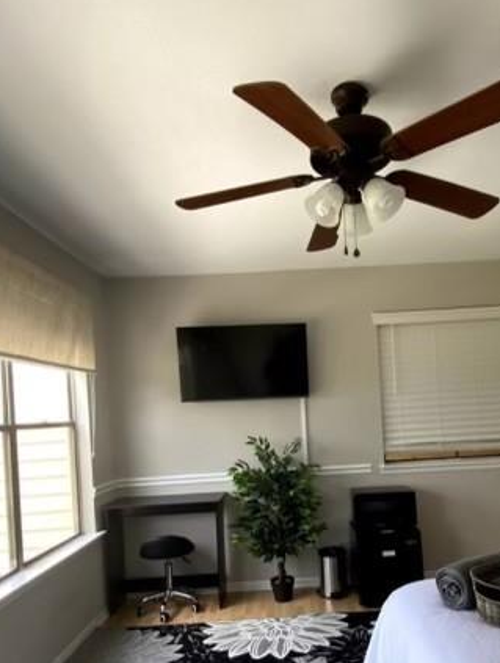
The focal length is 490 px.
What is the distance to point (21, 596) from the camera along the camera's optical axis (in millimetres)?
2333

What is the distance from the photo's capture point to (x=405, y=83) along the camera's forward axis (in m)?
1.85

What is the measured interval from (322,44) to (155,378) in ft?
8.94

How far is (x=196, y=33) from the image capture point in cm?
168

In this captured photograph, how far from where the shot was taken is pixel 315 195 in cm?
188

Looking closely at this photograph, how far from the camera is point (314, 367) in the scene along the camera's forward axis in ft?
12.5

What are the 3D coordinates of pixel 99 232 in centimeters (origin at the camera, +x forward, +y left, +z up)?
(321, 88, 55)

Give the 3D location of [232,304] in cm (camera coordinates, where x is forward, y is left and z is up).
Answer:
(395, 11, 17)

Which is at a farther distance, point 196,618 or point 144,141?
point 196,618

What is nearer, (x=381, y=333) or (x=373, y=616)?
(x=373, y=616)

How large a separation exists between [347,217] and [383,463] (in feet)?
7.55

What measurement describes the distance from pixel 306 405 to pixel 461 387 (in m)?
1.25

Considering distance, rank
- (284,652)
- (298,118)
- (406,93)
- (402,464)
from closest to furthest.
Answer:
(298,118)
(406,93)
(284,652)
(402,464)

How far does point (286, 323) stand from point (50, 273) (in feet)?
5.39

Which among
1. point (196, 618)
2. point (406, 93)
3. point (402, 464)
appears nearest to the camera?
point (406, 93)

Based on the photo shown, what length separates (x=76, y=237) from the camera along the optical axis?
330 cm

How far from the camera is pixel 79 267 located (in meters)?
3.64

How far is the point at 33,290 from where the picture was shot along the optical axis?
2.76 metres

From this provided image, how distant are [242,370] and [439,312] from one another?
1.62m

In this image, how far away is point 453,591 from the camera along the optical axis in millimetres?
1360

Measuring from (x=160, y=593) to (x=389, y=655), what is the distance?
251 cm

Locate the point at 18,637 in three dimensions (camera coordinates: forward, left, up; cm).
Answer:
(227, 111, -149)

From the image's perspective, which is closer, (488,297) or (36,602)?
(36,602)
